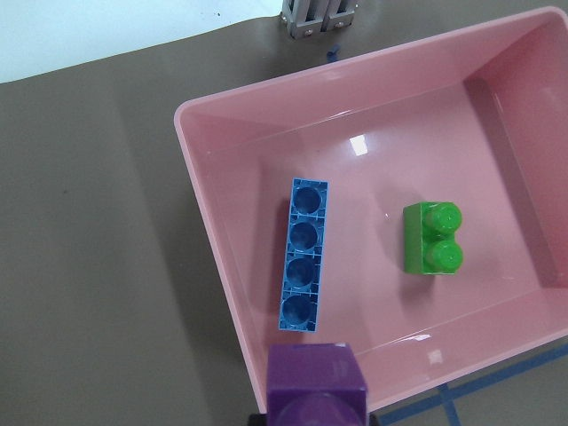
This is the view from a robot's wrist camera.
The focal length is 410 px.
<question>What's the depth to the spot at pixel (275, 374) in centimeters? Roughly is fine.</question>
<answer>13 cm.</answer>
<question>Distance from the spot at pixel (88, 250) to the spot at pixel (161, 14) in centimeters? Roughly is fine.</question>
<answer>32 cm.</answer>
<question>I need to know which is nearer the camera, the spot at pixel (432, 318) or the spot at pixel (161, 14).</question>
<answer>The spot at pixel (432, 318).</answer>
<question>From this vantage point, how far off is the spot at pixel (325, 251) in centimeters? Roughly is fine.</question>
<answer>39 cm.</answer>
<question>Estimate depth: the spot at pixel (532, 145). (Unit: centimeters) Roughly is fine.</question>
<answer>40 cm.</answer>
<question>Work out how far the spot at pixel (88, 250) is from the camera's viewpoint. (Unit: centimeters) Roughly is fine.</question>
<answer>37 cm.</answer>
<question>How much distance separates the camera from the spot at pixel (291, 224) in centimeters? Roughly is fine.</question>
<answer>35 cm.</answer>
